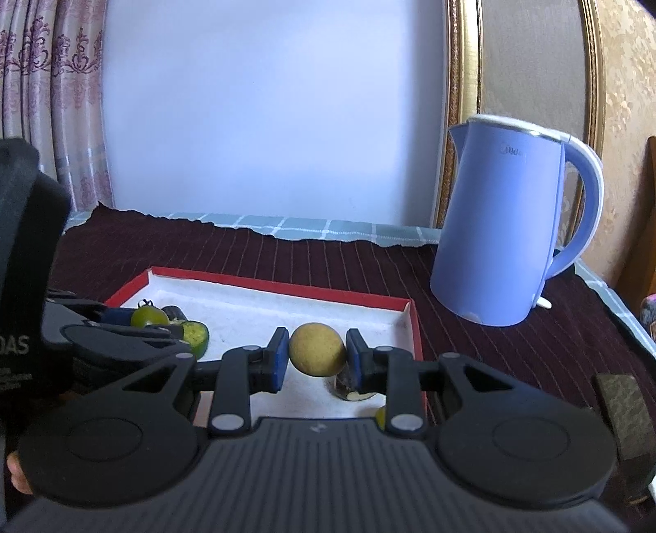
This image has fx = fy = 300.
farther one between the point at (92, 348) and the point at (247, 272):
The point at (247, 272).
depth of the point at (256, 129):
796 mm.
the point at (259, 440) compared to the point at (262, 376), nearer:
The point at (259, 440).
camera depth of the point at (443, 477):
40 mm.
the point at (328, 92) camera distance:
701 mm.
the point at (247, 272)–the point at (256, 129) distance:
547 mm.
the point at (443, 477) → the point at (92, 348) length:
127 mm.
